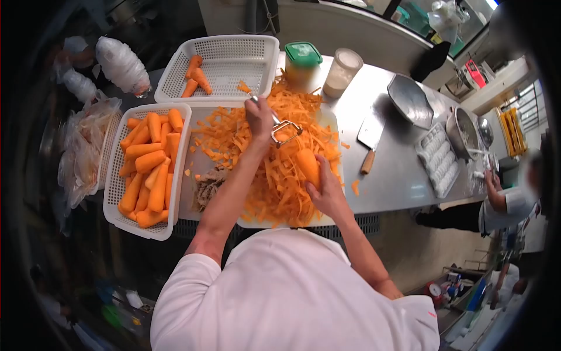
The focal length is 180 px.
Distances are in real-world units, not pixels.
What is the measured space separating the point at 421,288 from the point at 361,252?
7.690 ft

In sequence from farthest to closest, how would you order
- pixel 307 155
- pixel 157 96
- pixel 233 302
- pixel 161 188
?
pixel 157 96 > pixel 161 188 > pixel 307 155 > pixel 233 302

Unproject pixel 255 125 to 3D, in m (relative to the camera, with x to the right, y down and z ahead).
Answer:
(-0.055, -0.109, 0.384)

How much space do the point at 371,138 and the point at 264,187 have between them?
1.472ft

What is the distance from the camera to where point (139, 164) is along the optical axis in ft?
1.297

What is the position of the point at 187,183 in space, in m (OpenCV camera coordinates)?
(-0.318, 0.028, 0.559)

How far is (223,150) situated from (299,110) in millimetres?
283

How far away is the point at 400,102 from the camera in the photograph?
0.699 metres

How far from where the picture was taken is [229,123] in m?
0.599

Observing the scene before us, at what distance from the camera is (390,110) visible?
2.120 feet

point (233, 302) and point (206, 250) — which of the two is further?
point (206, 250)

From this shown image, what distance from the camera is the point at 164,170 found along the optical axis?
1.439 ft

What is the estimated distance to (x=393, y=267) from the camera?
4.681ft

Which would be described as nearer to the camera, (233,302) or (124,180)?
(233,302)

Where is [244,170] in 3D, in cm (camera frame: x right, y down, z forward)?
(-7.6, -0.9, 37.3)

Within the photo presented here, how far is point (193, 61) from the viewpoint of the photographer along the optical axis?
60.0 centimetres

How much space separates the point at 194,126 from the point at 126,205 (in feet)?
1.293

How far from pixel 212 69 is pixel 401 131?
89.6cm

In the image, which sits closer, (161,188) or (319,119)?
(161,188)

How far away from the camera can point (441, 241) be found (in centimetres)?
149.0

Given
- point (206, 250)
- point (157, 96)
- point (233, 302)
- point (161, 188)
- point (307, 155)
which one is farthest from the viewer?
point (157, 96)

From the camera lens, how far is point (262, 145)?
15.02 inches

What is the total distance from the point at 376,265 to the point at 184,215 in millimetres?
610
